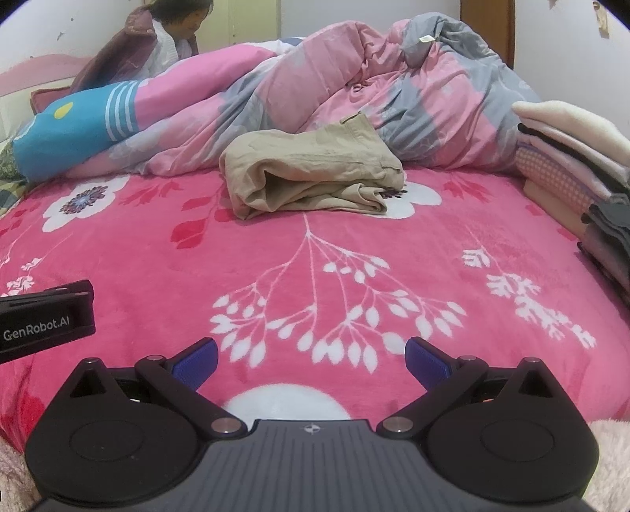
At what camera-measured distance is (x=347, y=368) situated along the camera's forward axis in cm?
19.4

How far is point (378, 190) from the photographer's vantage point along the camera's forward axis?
0.412 m

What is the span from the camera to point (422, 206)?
41.1 cm

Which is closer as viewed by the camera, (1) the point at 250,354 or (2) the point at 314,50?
(1) the point at 250,354

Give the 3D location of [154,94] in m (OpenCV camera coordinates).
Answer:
(-0.344, -0.381, 0.491)

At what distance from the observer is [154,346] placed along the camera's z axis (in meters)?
0.203

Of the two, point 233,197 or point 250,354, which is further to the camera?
point 233,197

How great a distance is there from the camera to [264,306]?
24.3 centimetres

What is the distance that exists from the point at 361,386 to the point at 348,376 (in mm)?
12

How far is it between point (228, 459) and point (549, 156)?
2.110 ft

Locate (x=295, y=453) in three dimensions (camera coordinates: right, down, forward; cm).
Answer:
(-0.3, 3.5, 4.9)

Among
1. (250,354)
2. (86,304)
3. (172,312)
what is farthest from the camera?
(172,312)

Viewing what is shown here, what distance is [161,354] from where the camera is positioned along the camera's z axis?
0.198m

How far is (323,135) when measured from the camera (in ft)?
1.683

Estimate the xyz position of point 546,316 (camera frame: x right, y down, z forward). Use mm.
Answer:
(228, 45, 219)

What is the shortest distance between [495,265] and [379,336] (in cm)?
17.8

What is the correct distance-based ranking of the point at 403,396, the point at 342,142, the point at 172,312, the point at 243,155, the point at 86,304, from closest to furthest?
the point at 86,304, the point at 403,396, the point at 172,312, the point at 243,155, the point at 342,142

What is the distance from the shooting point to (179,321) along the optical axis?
0.226 meters

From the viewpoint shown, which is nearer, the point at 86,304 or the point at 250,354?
the point at 86,304

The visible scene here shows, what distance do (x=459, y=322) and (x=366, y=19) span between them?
259.0cm

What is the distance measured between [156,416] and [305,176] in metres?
0.344

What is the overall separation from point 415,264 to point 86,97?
792 mm

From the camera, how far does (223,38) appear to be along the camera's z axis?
4.934ft
